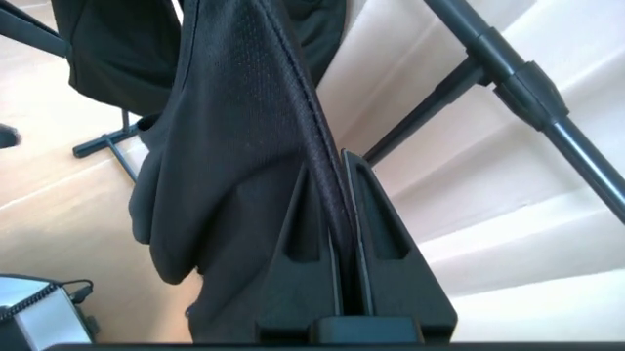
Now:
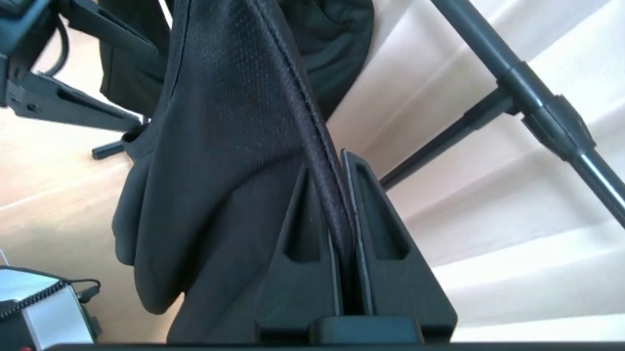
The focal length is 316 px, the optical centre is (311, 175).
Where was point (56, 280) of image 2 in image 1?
[46, 283]
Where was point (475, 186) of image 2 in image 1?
[459, 159]
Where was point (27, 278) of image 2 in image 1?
[16, 283]
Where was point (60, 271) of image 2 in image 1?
[49, 274]
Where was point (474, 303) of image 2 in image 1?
[465, 273]
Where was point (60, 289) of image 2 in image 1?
[51, 292]
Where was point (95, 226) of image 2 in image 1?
[83, 225]
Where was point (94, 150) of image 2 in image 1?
[74, 149]
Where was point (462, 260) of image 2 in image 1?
[451, 233]
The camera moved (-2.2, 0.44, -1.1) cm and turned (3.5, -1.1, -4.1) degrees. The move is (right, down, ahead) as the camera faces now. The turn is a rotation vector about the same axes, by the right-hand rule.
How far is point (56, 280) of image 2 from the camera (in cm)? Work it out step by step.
Match in image 1: (46, 283)
Lens distortion: too large to triangulate
Depth by eye ~ 75.5 cm
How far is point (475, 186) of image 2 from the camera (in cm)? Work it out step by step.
Match in image 1: (459, 159)
Lens distortion: small
Without the rotation = (459, 159) rotated by (-3.5, 1.1, 4.1) degrees = (467, 189)
Parallax in x = 467 - 475 = -8 px, too small to triangulate
Depth by eye ~ 63.0 cm
